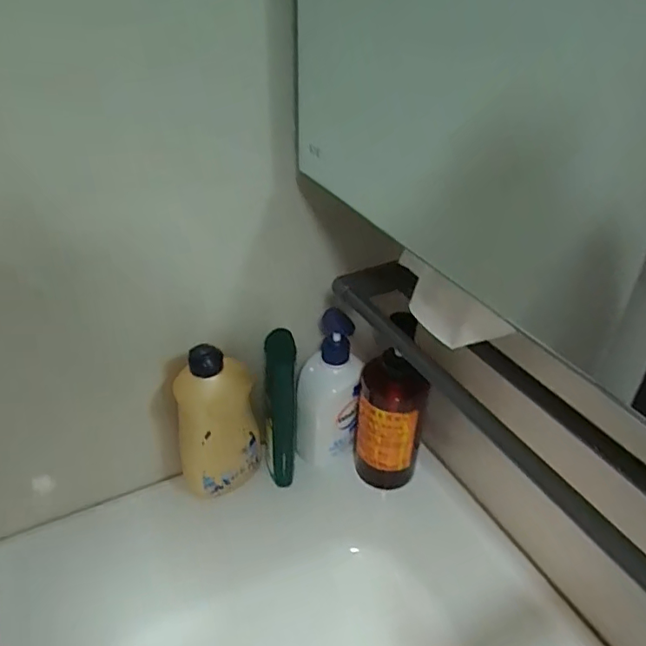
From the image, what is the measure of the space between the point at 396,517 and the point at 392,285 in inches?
10.47

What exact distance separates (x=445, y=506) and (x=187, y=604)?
28.8 centimetres

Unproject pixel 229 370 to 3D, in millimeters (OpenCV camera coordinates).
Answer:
(-91, 46, 540)

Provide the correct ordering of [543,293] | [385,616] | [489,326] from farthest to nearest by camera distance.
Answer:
[543,293] → [385,616] → [489,326]

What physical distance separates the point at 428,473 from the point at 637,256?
528 millimetres

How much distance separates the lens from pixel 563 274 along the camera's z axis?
0.858m

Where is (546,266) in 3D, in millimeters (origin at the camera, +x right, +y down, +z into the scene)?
(337, -86, 838)

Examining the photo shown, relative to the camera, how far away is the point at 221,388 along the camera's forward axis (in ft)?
1.787

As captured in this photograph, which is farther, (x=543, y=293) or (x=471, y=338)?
(x=543, y=293)

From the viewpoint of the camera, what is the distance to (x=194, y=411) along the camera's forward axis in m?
0.551

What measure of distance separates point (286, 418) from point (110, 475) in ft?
0.662

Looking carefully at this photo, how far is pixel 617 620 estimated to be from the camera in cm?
58.3

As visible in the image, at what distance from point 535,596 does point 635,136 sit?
0.607 metres

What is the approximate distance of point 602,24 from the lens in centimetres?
64.2

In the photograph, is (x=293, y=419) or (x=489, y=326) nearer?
(x=489, y=326)

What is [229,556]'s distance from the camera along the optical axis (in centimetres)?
56.9

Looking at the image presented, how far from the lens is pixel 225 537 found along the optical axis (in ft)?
1.917

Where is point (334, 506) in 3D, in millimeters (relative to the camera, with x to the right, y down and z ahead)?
(13, 206, 622)

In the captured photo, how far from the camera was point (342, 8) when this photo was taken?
451 mm

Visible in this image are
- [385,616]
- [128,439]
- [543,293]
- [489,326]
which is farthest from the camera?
[543,293]

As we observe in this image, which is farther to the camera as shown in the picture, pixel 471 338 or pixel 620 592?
pixel 620 592

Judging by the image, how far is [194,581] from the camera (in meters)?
0.546

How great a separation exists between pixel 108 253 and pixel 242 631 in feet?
1.217
